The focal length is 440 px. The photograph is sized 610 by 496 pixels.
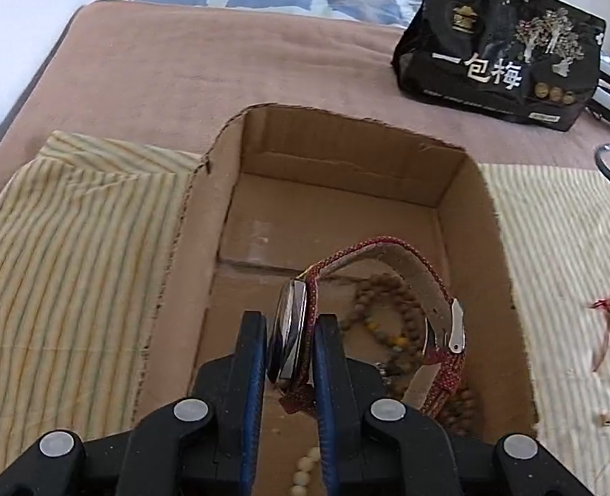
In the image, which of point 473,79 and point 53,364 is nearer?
point 53,364

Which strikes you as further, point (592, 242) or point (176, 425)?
point (592, 242)

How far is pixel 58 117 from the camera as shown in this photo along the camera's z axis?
0.331 m

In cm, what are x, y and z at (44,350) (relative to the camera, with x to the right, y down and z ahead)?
(-14.9, 6.2, 21.5)

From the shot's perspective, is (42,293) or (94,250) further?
(94,250)

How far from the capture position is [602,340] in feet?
0.918

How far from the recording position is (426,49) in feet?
1.266

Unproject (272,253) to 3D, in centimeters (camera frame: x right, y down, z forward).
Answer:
(-2.1, 0.4, 27.7)

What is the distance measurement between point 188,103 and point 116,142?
8.4cm

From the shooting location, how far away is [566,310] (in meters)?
0.292

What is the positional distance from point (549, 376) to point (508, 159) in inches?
9.00

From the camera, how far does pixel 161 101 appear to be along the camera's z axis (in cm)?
36.5

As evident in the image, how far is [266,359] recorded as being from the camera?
11.5 cm

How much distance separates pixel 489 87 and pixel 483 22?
7.2 cm

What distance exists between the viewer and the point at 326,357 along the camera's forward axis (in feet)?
0.334

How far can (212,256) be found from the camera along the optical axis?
10.26 inches

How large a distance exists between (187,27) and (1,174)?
0.284 metres

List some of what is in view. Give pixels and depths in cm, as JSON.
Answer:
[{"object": "black snack bag", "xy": [496, 52], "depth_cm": 38.9}, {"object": "watch", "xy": [293, 339], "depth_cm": 11.5}, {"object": "open cardboard box", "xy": [497, 267], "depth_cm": 23.6}, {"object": "small bead", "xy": [606, 417], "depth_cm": 24.0}]
